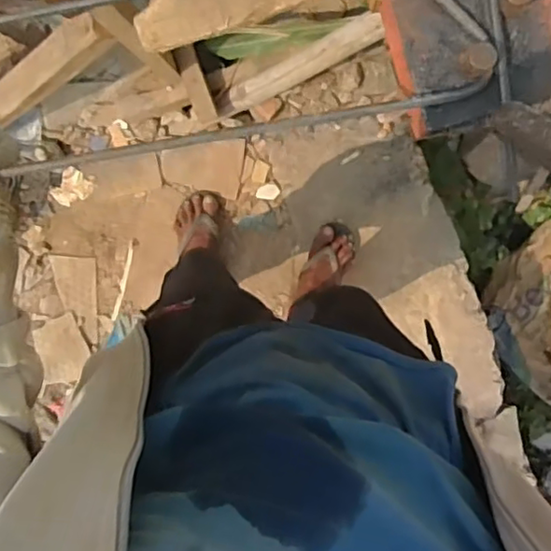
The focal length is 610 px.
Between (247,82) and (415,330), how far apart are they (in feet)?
2.203

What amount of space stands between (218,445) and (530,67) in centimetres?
29.8

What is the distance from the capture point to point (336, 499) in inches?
13.35

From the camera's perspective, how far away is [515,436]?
142.1 centimetres

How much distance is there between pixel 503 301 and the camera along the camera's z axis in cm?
169.8

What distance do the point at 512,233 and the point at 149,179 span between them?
3.536 ft

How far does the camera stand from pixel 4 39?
1198 mm

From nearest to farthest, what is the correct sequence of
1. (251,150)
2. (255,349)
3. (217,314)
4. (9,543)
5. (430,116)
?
(9,543), (430,116), (255,349), (217,314), (251,150)

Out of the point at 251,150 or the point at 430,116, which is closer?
the point at 430,116

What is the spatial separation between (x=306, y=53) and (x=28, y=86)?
1.690 ft

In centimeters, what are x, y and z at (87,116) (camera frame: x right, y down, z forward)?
(-42.1, -35.7, 136.5)

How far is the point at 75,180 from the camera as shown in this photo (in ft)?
4.614

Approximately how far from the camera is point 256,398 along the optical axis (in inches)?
17.80

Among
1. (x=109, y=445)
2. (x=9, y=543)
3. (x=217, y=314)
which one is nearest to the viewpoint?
(x=9, y=543)

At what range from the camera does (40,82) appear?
1.057m

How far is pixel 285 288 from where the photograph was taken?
1403mm

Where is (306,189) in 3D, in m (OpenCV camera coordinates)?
(0.071, -0.196, 1.374)

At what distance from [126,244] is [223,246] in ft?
0.749

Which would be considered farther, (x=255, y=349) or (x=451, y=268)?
(x=451, y=268)

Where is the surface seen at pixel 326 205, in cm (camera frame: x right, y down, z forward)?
(11.5, -15.8, 137.6)

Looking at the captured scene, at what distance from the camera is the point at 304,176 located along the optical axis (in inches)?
53.68

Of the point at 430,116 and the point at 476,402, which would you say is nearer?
the point at 430,116

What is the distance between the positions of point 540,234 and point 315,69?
0.948 meters
